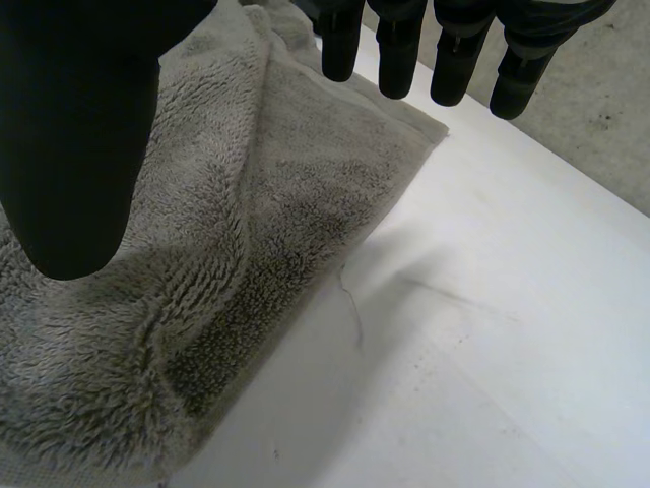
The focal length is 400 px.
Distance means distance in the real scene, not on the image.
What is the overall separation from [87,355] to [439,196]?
271mm

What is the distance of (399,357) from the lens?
187 mm

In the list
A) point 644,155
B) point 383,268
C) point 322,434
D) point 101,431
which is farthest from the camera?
point 644,155

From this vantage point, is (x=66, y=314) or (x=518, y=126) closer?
(x=66, y=314)

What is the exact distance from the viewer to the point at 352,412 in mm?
157

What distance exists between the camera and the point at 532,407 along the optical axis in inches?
7.76

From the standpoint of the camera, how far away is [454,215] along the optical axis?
31.4 centimetres

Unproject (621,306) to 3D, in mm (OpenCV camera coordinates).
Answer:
(236, 52, 312)

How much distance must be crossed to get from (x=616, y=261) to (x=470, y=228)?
7.34 inches

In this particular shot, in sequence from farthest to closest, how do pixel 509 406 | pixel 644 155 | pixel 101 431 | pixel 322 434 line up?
1. pixel 644 155
2. pixel 509 406
3. pixel 322 434
4. pixel 101 431

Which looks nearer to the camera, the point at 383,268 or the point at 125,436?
the point at 125,436

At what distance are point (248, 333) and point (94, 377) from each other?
0.057 metres

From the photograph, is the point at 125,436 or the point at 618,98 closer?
the point at 125,436

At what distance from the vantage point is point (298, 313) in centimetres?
18.3

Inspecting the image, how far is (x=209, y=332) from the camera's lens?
0.523 ft

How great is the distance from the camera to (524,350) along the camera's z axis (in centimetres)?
22.6

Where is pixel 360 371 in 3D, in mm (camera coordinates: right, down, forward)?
(17, 57, 173)

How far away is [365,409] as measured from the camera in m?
0.160

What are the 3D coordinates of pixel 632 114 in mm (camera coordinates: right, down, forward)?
(428, -174, 546)

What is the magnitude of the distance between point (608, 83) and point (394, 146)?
41.3 cm

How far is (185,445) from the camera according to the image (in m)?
0.127

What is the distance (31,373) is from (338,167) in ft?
0.702

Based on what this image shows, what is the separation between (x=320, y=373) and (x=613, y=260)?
0.352m
